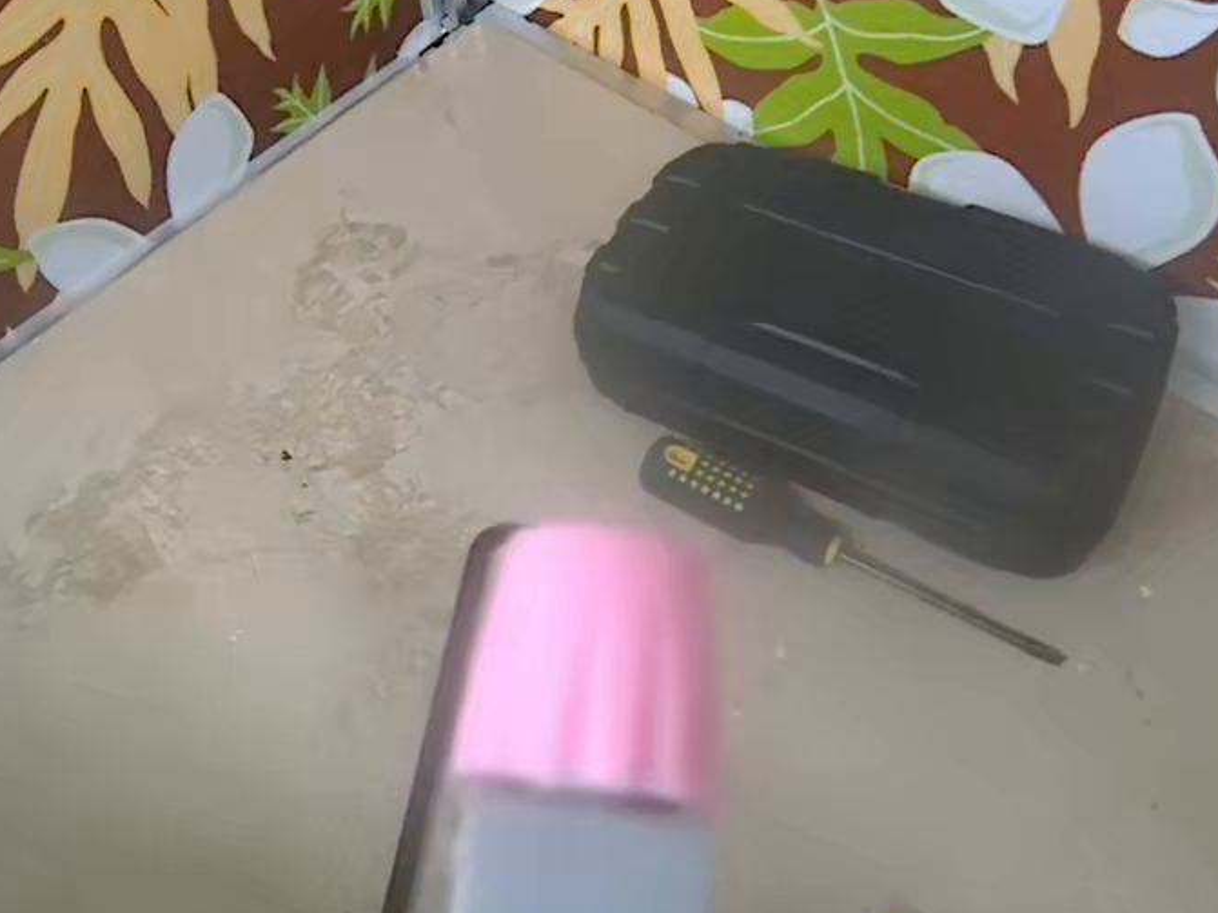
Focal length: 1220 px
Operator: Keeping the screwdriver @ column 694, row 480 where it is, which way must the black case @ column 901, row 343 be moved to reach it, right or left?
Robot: left
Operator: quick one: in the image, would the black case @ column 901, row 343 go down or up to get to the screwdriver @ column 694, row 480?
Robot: down
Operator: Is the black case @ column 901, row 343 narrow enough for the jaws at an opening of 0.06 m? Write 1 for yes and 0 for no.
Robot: 0
